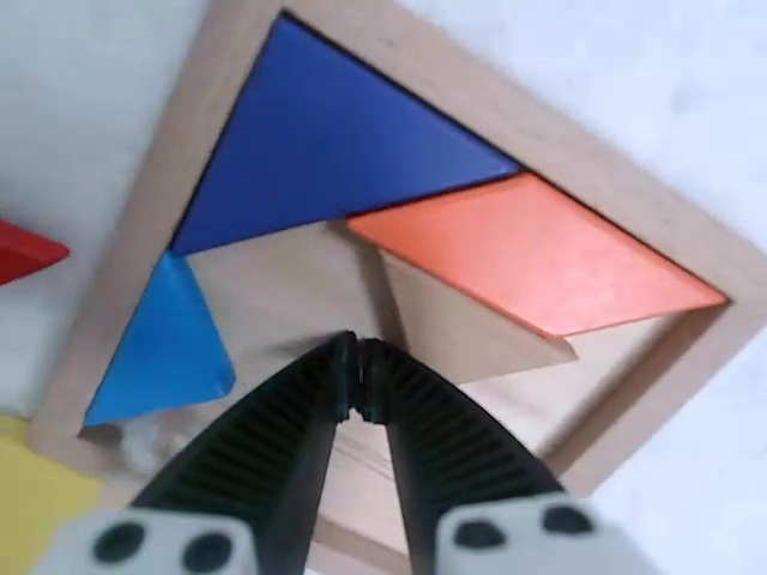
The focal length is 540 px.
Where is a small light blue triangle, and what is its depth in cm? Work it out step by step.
Location: (169, 347)
Edges: (124, 336), (231, 386)
Apparent size = √((231 - 124)² + (386 - 336)²) = 118 px
Physical size ≈ 2.5 cm
Depth = focal length · physical size / apparent size = 540 · 2.5 / 118 = 11.4 cm
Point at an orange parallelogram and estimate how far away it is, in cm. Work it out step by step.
Location: (539, 252)
Edges: (507, 315), (569, 197)
Apparent size = √((569 - 507)² + (315 - 197)²) = 133 px
Physical size ≈ 2.7 cm
Depth = focal length · physical size / apparent size = 540 · 2.7 / 133 = 11.0 cm
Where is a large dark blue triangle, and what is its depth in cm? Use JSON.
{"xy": [337, 157], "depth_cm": 9.9}
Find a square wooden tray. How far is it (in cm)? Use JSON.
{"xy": [599, 157], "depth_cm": 9.9}
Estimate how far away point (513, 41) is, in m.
0.094
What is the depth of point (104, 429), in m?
0.130
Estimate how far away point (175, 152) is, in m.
0.101
